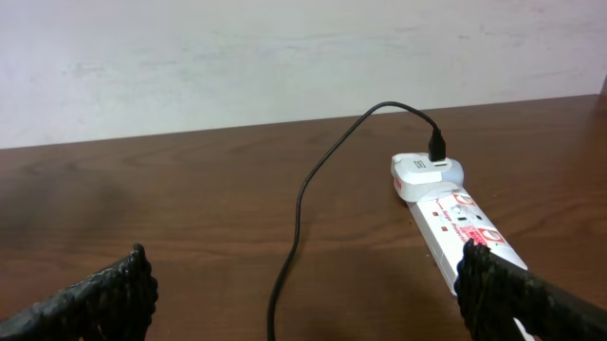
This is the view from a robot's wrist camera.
the white adapter at (427, 179) how wide
1) 0.176 m
2) 0.095 m
3) 0.051 m
Answer: 3
How long does the white adapter at (427, 179) measure from end to end?
1) 0.072 m
2) 0.150 m
Answer: 1
